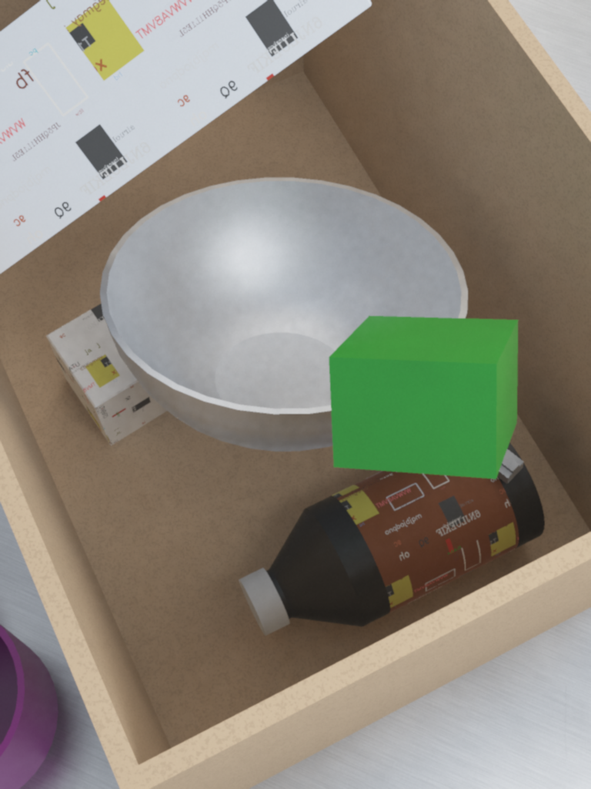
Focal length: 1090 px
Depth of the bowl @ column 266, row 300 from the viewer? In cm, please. 56.9 centimeters
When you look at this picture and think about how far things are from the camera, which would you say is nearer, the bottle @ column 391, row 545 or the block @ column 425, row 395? The block
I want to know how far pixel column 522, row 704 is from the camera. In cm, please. 55.0 centimeters
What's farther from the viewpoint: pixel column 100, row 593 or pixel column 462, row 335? Pixel column 100, row 593
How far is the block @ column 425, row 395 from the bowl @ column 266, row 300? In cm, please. 20.8 centimeters
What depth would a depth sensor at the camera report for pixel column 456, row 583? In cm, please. 57.1 centimeters
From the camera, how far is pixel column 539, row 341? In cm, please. 54.0 centimeters
